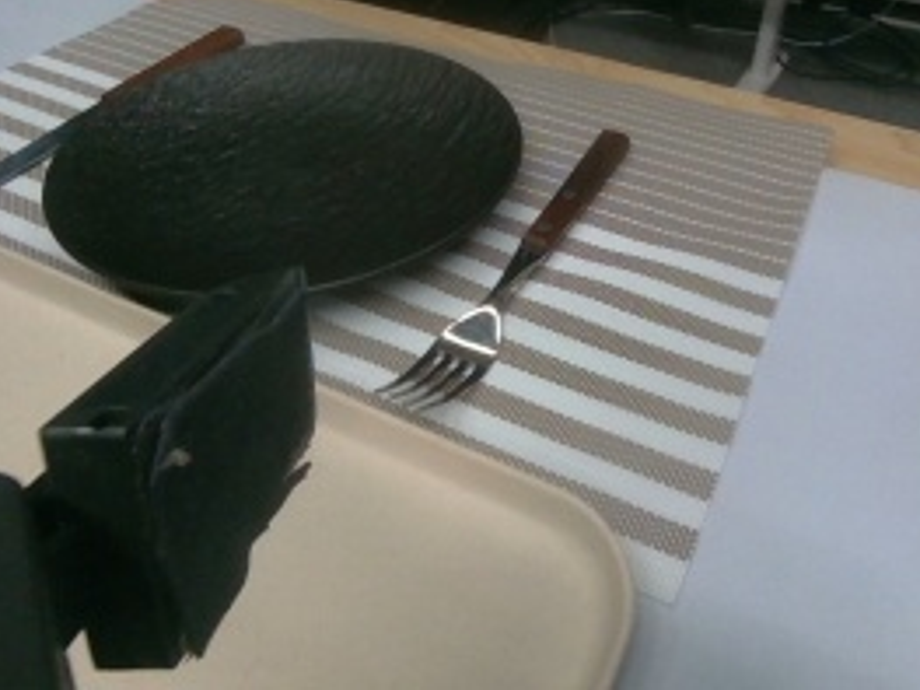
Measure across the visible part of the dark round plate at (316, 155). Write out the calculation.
Actual span ≈ 20.1 cm
Edge pixels: (42, 191), (519, 146)
Span in the image = √((519 − 42)² + (191 − 146)²) = 479 px
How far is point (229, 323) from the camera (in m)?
0.077
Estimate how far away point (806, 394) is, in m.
0.273
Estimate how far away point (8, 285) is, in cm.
29.7
